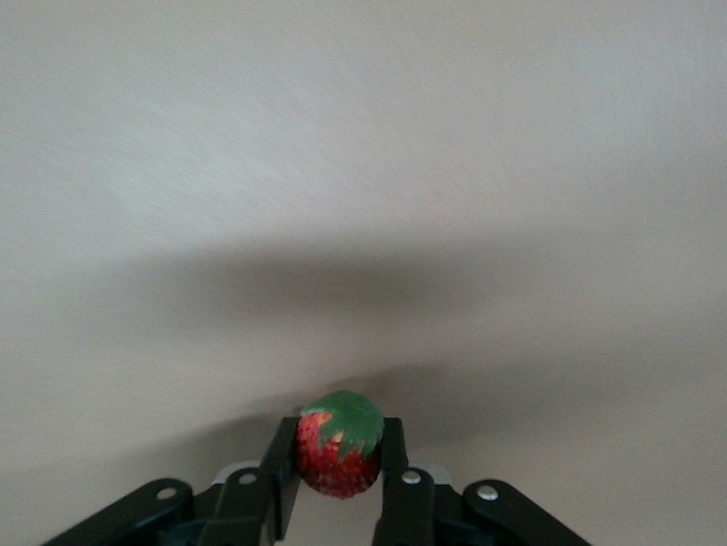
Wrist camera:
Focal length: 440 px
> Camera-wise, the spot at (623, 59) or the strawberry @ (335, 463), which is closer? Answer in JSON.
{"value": "strawberry @ (335, 463)"}
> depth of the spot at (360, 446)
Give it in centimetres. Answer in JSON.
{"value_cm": 13.1}
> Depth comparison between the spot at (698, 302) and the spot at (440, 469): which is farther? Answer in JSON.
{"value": "spot at (698, 302)"}
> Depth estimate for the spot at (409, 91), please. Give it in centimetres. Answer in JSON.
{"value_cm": 15.6}
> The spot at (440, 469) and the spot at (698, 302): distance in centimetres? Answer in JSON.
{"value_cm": 13.5}
